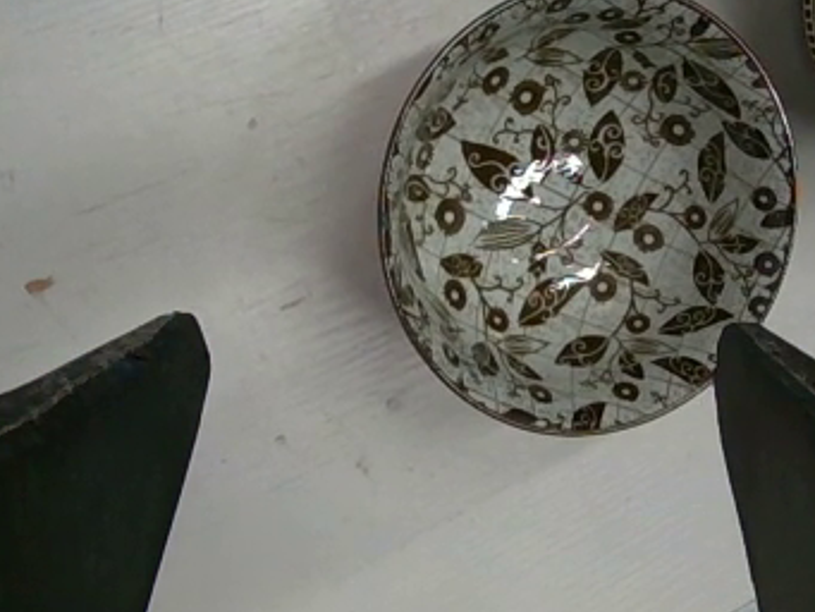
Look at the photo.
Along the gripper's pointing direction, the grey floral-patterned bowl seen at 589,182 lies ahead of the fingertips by 11.3 cm.
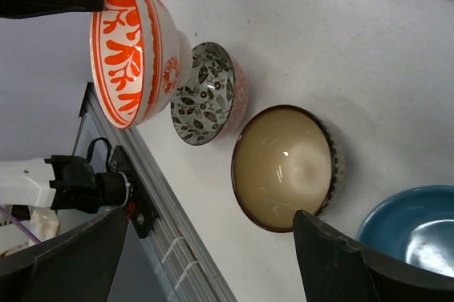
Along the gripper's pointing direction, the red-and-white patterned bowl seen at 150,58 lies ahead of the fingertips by 11.5 cm.
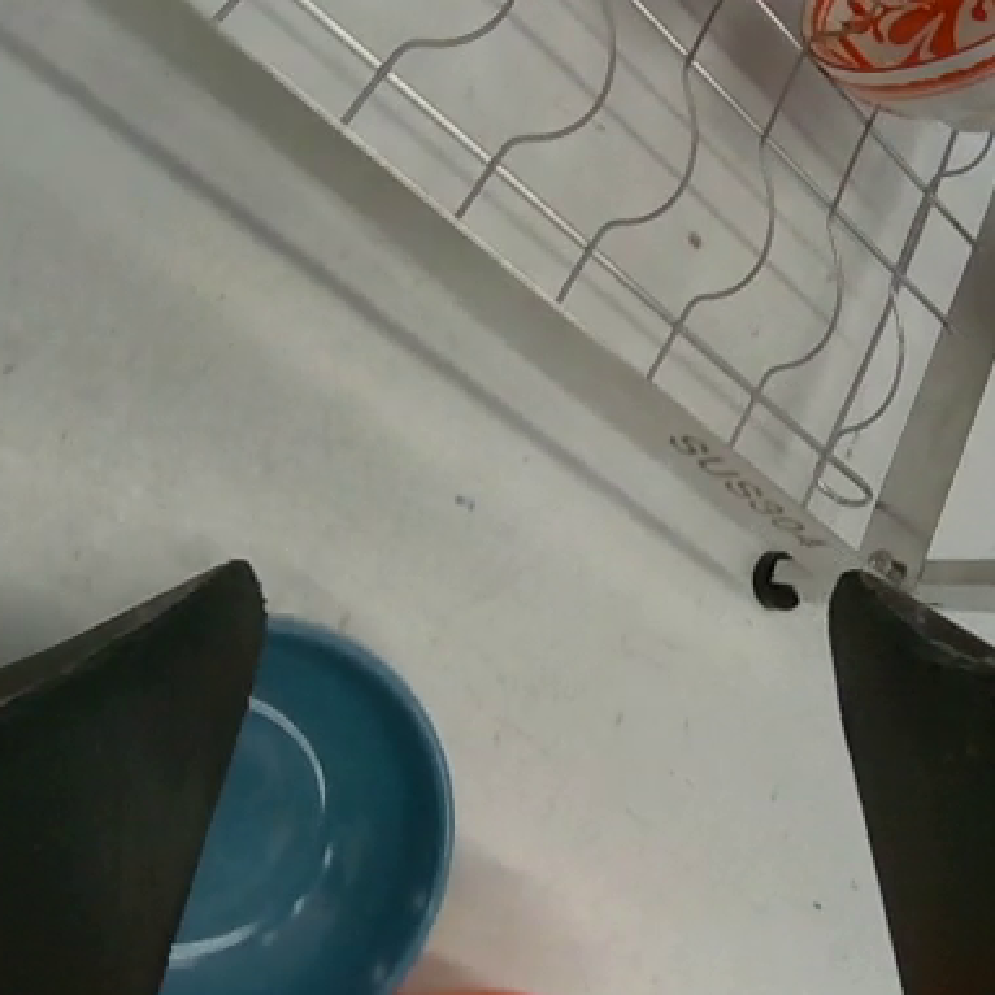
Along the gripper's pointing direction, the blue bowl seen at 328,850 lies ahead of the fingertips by 2.0 cm.
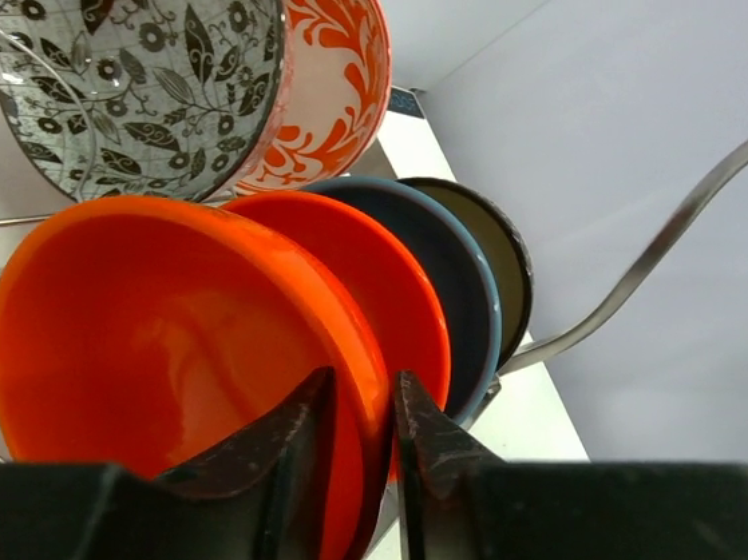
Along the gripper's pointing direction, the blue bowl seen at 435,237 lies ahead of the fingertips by 7.2 cm.
